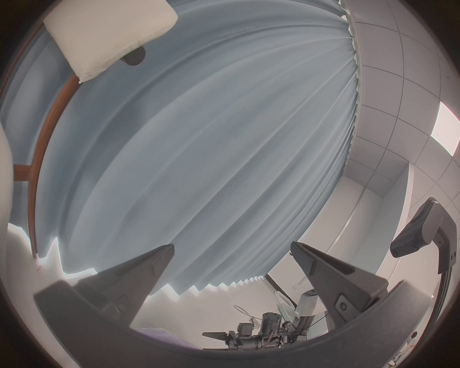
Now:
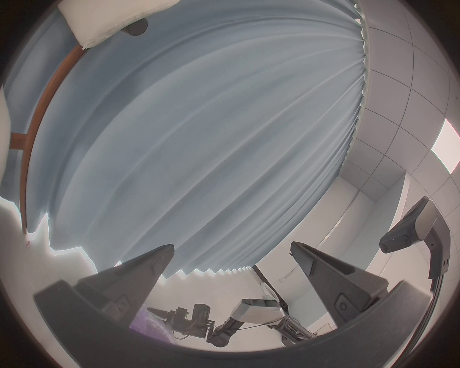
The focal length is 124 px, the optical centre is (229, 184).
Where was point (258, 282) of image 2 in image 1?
[272, 291]
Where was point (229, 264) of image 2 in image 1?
[242, 276]
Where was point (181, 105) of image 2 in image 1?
[185, 128]
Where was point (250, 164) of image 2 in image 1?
[256, 178]
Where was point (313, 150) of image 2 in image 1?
[315, 156]
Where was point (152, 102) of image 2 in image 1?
[157, 130]
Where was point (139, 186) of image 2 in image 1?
[150, 210]
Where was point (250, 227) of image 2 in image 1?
[259, 238]
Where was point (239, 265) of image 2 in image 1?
[251, 275]
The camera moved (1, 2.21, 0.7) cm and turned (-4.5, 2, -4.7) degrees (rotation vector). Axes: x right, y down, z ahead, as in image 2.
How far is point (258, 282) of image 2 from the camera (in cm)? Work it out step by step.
Match in image 1: (272, 291)
Lens distortion: too large to triangulate
Depth by eye ≈ 176.4 cm
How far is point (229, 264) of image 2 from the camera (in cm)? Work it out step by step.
Match in image 1: (242, 276)
Lens distortion: too large to triangulate
Depth by eye ≈ 113.2 cm
